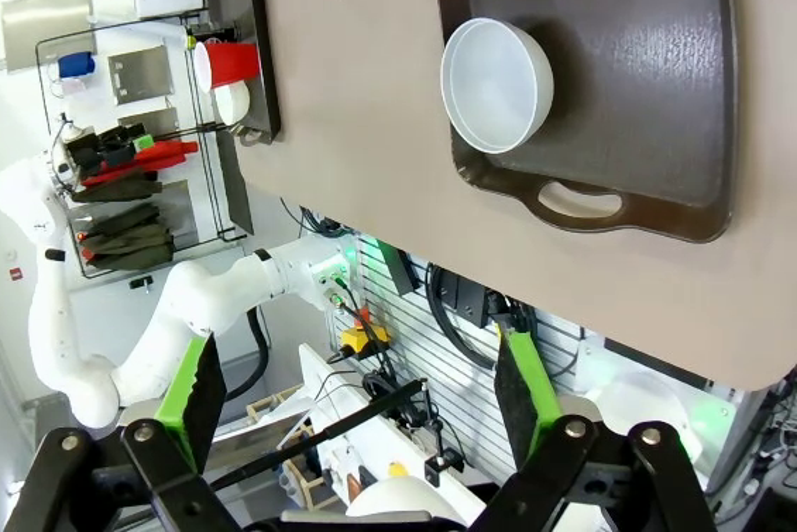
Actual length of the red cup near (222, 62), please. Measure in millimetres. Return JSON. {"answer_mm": 128}
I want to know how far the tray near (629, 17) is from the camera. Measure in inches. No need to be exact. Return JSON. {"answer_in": 13}
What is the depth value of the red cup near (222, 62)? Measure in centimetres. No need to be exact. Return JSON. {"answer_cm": 90}
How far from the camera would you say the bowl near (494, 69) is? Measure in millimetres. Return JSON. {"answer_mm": 450}
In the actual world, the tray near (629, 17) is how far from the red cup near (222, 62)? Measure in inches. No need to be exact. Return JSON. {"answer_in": 29}
